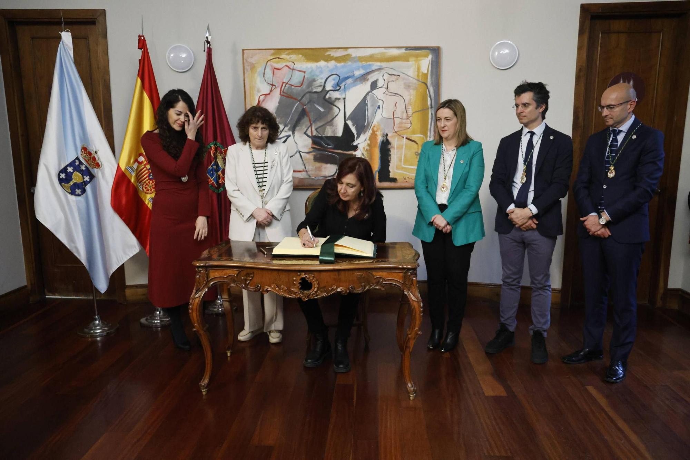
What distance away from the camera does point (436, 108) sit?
3.86 meters

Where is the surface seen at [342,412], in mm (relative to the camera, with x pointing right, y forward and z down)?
(-15, 2342, 904)

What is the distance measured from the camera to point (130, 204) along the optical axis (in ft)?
11.5

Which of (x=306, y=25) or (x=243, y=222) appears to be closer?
(x=243, y=222)

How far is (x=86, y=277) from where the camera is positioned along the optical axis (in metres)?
4.18

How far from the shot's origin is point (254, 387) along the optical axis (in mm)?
2600

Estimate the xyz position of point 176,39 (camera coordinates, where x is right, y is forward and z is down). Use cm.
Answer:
(-135, 381, -153)

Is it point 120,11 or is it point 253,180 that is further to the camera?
point 120,11

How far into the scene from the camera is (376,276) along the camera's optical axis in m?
2.30

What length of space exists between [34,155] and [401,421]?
372 cm

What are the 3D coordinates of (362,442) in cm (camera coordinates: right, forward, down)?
(8, 210, 94)

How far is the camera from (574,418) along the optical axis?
2270mm

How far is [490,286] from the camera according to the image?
4055mm

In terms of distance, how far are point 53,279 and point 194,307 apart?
8.38 feet

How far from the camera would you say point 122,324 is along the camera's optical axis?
3.58 m

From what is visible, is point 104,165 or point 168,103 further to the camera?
point 104,165

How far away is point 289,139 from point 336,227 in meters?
1.41

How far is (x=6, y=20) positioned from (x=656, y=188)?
15.6 ft

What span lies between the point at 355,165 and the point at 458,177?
0.68m

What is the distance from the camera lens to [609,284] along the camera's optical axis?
2.78 m

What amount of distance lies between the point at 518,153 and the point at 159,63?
2871mm

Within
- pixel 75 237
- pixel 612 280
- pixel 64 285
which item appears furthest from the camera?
pixel 64 285

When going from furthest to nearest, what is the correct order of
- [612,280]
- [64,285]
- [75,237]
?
1. [64,285]
2. [75,237]
3. [612,280]
